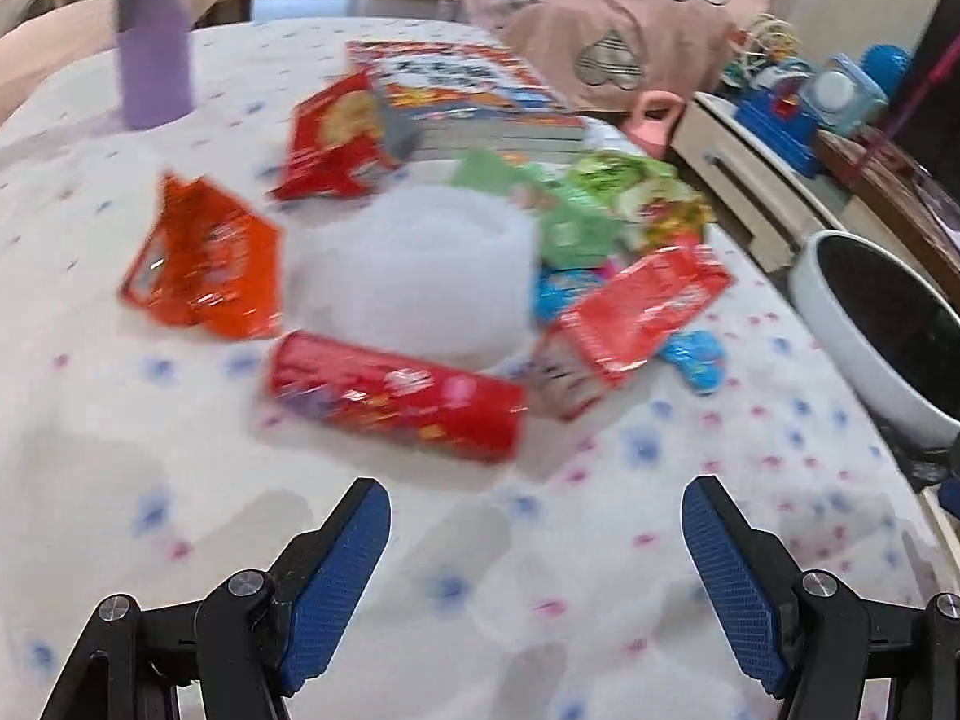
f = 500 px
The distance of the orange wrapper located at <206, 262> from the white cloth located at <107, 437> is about 8.5 cm.
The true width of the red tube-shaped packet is 2.9 cm.
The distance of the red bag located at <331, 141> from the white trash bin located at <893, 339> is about 48.0 cm.
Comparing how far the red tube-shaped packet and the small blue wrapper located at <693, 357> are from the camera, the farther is the small blue wrapper.
